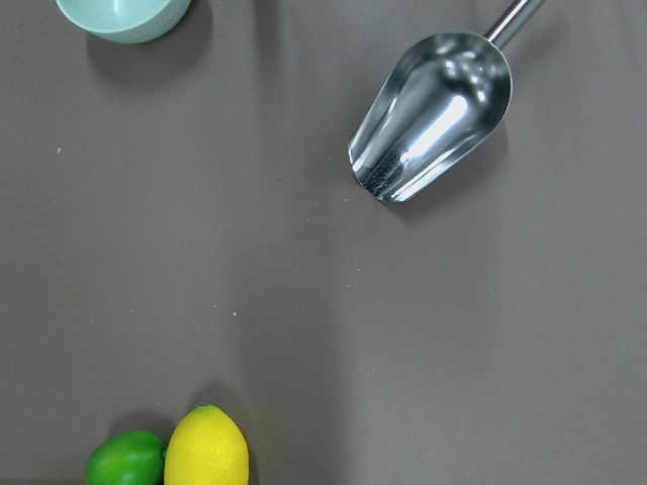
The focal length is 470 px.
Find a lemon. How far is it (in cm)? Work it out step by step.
Position in the image: (207, 454)
Opposite edges: (169, 444), (246, 444)
Span in the image = 246 - 169 = 77 px
Real span ≈ 6.0 cm
Depth = focal length × real span / span in the image = 470 × 6.0 / 77 = 36.6 cm
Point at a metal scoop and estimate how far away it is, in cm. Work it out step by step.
Position in the image: (443, 98)
Opposite edges: (409, 50), (492, 132)
Span in the image = √((492 - 409)² + (132 - 50)²) = 117 px
Real span ≈ 9.7 cm
Depth = focal length × real span / span in the image = 470 × 9.7 / 117 = 39.0 cm
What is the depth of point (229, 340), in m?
0.42
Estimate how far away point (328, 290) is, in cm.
41.6
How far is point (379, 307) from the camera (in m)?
0.41
